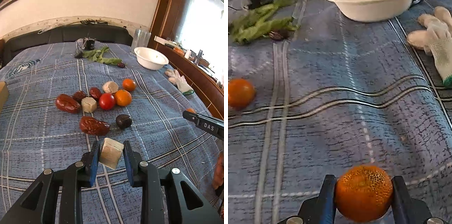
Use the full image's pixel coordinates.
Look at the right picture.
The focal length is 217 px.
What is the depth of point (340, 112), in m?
0.171
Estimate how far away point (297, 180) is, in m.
0.146
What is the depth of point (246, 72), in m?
0.232
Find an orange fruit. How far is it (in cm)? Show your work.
Position in the image: (364, 194)
Edges: (335, 192), (392, 195)
Span in the image = sqrt((392 - 335)^2 + (195 - 192)^2) = 57 px
Real span: about 2.9 cm
Depth = focal length * real span / span in the image = 217 * 2.9 / 57 = 11.0 cm
